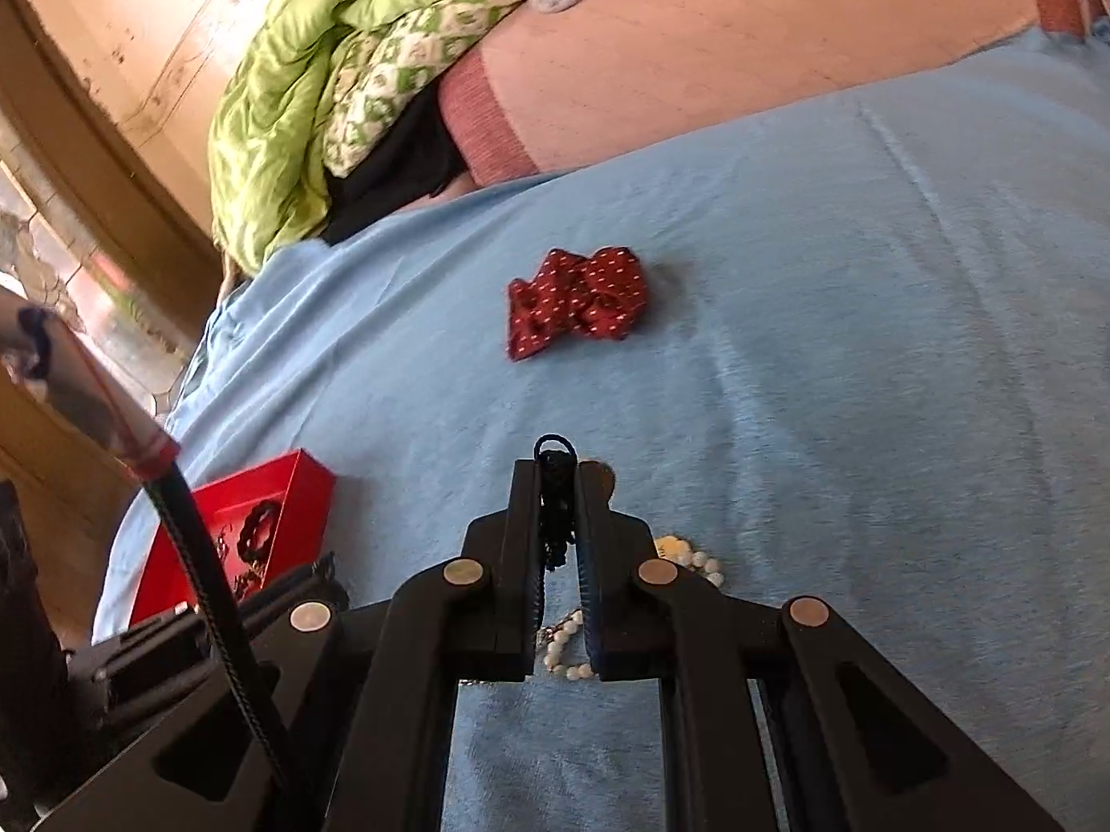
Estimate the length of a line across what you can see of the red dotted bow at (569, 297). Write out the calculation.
Real span ~ 8.7 cm
Opposite edges: (509, 310), (645, 282)
Apparent span = sqrt((645 - 509)**2 + (310 - 282)**2) = 139 px
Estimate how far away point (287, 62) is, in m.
0.516
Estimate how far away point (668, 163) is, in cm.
39.6
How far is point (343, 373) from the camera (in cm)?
42.1
